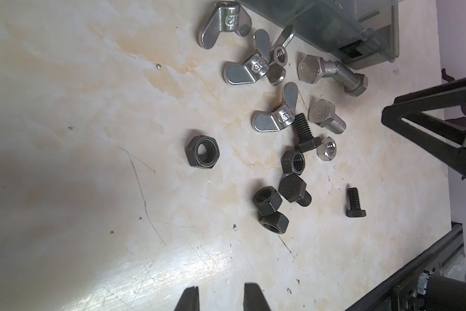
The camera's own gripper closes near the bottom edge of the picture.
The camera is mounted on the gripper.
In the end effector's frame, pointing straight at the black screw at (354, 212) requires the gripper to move down.
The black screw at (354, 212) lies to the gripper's right.
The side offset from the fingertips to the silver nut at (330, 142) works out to 0.121 m to the right.
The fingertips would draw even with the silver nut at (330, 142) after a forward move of 0.178 m.
